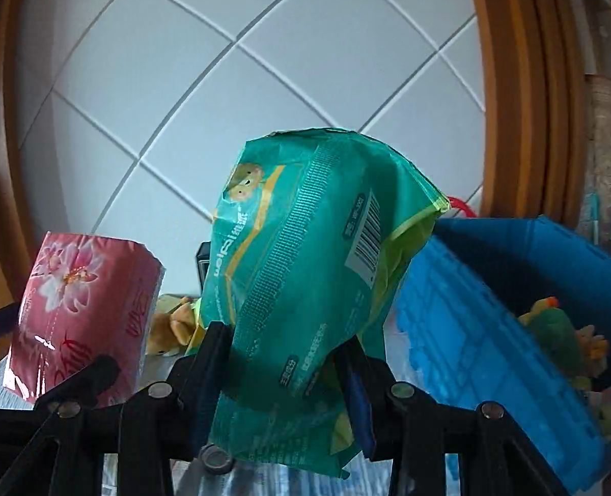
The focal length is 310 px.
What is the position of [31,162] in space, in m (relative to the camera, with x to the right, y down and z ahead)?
(-0.884, -0.288, 0.700)

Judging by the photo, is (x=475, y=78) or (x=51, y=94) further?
(x=475, y=78)

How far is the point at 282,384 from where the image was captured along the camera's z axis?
10.4 cm

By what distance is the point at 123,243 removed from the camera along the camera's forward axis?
0.160 metres

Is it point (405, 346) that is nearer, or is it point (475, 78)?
point (405, 346)

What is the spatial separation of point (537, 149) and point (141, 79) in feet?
3.907

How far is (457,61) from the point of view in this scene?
2.534ft

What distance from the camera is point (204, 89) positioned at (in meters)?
0.733

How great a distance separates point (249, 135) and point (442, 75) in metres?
0.617

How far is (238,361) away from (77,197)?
0.976 m

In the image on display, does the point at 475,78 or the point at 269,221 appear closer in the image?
the point at 269,221

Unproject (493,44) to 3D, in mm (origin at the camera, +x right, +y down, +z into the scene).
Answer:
(571, -595, 655)

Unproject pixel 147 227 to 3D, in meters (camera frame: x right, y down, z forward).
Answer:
(-0.468, -0.063, 0.846)

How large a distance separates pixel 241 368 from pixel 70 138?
98.5 centimetres

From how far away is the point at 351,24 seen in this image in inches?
27.94

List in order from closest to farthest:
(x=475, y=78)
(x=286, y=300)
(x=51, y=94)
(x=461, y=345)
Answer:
1. (x=286, y=300)
2. (x=461, y=345)
3. (x=51, y=94)
4. (x=475, y=78)

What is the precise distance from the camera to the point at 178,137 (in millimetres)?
770

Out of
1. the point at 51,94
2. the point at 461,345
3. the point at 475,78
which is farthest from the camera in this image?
the point at 475,78

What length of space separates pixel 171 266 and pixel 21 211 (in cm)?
55.1

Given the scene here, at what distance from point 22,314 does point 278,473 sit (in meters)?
0.438

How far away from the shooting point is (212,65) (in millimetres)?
711

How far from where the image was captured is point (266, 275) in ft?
0.362

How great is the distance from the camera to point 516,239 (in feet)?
2.110
